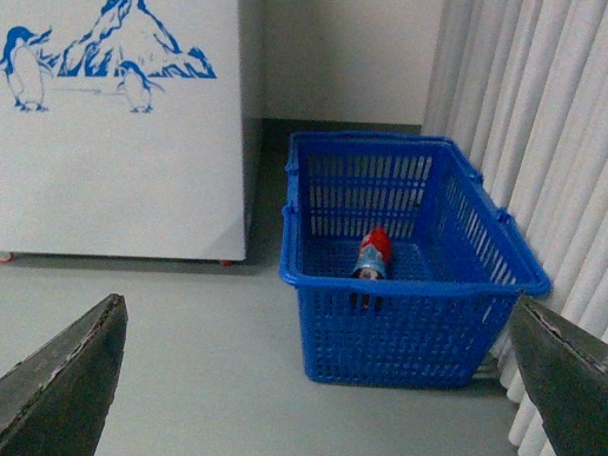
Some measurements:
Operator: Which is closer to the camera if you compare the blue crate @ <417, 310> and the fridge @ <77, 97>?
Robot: It looks like the blue crate is nearer.
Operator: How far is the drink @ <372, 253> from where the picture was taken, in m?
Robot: Its depth is about 0.917 m.
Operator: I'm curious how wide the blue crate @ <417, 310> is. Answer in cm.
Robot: Around 33.7 cm, I'd say.
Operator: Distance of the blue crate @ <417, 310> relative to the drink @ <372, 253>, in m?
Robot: Just about 0.285 m.
